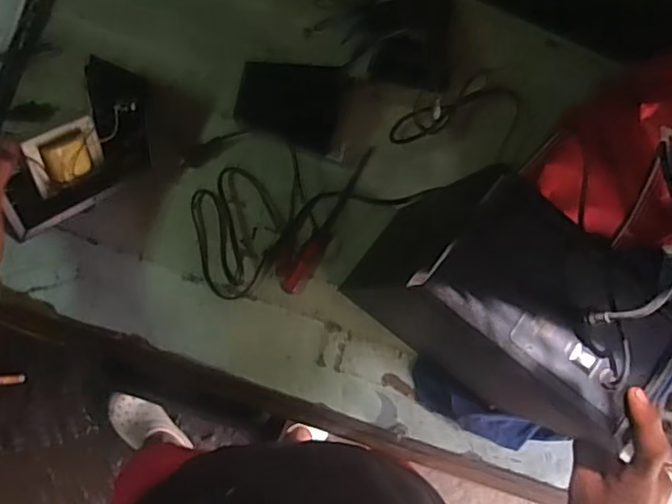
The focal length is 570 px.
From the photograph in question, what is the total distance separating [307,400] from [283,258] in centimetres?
17.3

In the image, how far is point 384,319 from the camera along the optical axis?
685mm

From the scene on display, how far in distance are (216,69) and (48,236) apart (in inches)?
11.02

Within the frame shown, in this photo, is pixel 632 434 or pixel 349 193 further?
pixel 349 193

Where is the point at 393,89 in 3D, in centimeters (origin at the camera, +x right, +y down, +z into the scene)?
(6.8, -19.6, 69.6)

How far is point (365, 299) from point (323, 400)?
0.131 metres

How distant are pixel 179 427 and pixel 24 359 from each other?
1.320ft

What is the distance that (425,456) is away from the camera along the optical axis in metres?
0.710

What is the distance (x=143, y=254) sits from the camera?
0.661 metres

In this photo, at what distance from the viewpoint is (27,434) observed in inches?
52.03

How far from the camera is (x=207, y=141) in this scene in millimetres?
672

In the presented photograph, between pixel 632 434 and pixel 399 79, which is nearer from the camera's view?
pixel 632 434

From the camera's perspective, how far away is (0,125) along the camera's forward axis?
2.076 ft

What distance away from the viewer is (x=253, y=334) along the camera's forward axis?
0.671 meters

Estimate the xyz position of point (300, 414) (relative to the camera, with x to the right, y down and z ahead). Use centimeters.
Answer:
(-4.5, 19.9, 69.0)

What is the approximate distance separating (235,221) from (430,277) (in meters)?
0.316

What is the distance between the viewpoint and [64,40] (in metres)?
0.658

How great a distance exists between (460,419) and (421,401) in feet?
0.165

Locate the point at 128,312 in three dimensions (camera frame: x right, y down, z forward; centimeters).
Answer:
(-24.3, 7.2, 65.5)

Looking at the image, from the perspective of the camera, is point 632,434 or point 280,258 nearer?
point 632,434

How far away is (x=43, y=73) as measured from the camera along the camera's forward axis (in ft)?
2.135
